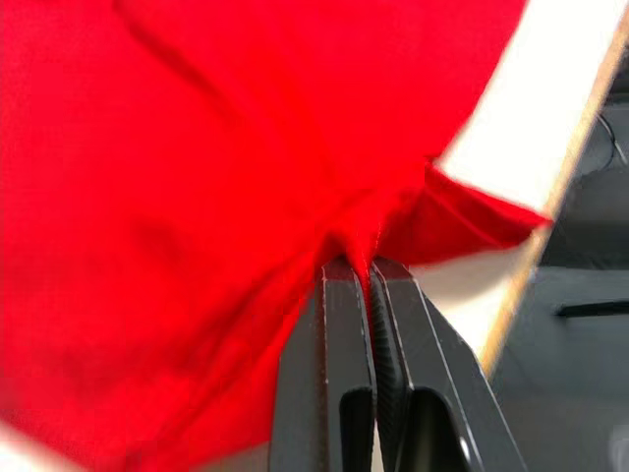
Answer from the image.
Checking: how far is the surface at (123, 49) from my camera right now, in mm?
167 millimetres
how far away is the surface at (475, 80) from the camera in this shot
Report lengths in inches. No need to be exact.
6 inches
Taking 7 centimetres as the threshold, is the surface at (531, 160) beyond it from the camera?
yes
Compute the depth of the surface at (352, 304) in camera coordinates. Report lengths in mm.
70 millimetres
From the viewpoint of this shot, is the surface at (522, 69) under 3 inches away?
no
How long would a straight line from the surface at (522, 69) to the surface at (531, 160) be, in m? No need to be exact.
0.05 metres
